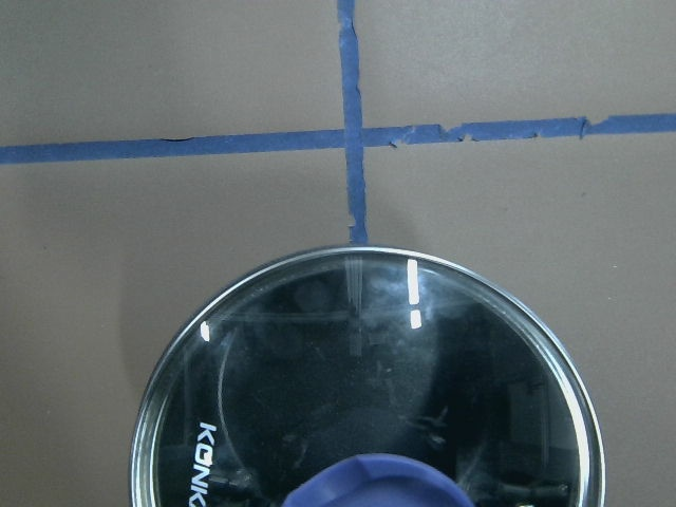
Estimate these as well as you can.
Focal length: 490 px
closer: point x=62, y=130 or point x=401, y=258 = point x=401, y=258
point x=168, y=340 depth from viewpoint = 10.7 inches
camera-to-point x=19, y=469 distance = 10.8 inches
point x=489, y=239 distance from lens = 10.6 inches
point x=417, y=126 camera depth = 10.5 inches
